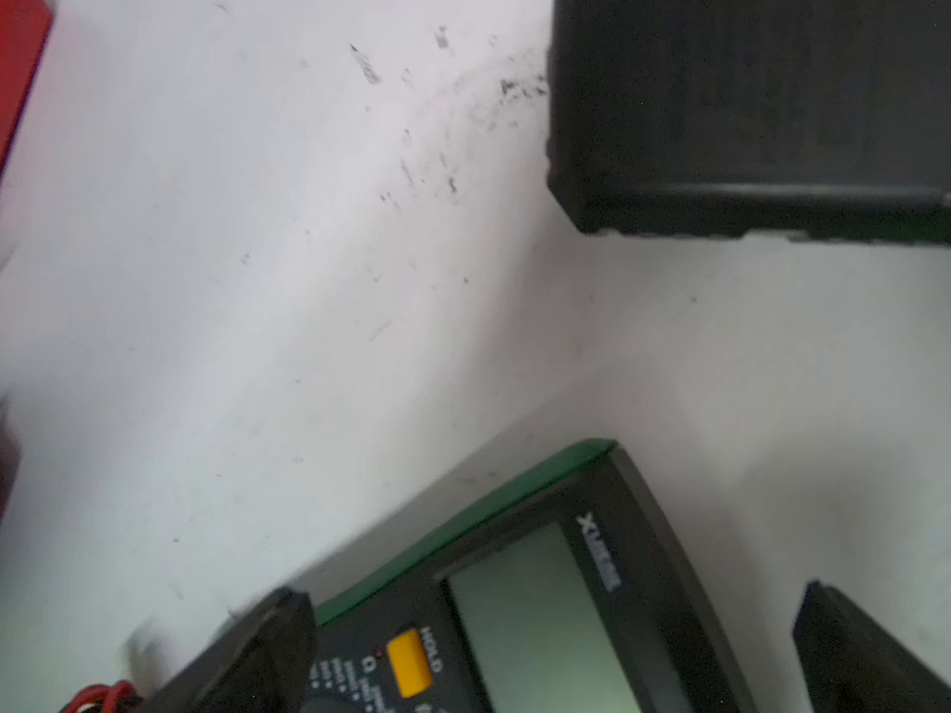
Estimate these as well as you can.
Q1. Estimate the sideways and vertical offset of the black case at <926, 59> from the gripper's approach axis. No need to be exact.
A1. Right 7 centimetres; up 9 centimetres

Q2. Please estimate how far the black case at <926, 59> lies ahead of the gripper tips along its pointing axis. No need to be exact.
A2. 4 centimetres

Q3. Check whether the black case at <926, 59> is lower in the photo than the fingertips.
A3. No

